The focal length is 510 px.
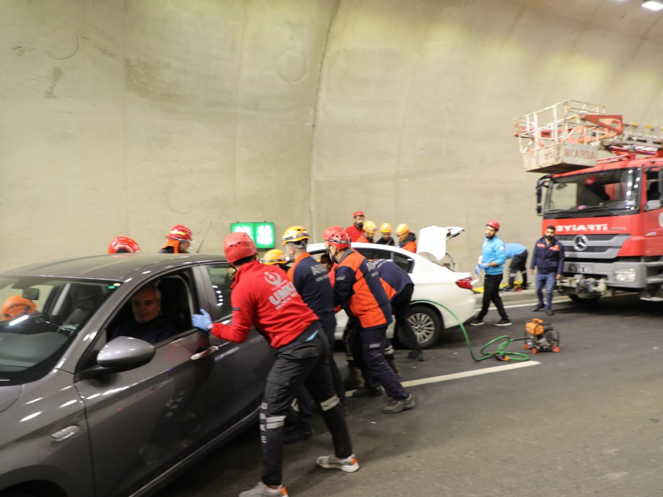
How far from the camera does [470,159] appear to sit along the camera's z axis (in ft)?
48.6

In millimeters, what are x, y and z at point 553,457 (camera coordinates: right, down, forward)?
(1684, 1586, 3849)

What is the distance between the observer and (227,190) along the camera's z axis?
1147cm

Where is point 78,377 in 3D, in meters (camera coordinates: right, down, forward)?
(-1.29, 0.66, 2.62)

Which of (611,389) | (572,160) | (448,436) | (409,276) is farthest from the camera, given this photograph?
(572,160)

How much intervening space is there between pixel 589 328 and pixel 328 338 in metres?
5.84

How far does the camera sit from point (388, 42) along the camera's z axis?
12.5m

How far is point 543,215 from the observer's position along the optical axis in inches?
422

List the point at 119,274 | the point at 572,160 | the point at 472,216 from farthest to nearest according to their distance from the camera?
the point at 472,216 → the point at 572,160 → the point at 119,274

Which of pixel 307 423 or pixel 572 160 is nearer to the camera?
pixel 307 423

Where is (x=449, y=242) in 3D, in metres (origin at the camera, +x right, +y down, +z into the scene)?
(3.36, -0.16, 14.51)

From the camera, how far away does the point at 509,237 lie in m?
15.7

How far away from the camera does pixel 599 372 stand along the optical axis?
19.7 feet

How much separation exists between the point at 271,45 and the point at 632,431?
9898 millimetres

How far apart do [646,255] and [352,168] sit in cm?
686

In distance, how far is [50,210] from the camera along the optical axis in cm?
951

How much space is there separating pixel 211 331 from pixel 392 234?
11094mm

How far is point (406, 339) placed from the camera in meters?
6.98

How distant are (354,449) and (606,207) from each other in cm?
764

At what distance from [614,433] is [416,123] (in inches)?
421

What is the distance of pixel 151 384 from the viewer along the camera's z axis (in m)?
2.94

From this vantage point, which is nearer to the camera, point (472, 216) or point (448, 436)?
point (448, 436)

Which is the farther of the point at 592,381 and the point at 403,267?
the point at 403,267
